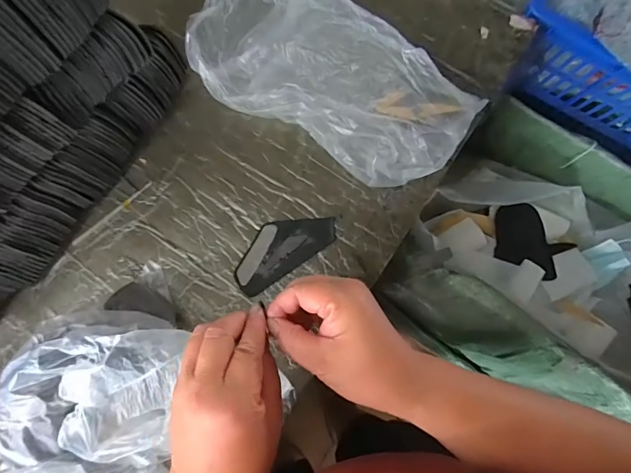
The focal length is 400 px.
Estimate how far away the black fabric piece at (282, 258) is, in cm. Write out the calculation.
Edge pixels: (237, 284), (334, 217)
True size ≈ 15.2 cm
Size in pixels = √((334 − 237)² + (284 − 217)²) = 118 px
Distance from the camera = focal length × true size / size in pixels = 400 × 15.2 / 118 = 51.5 cm
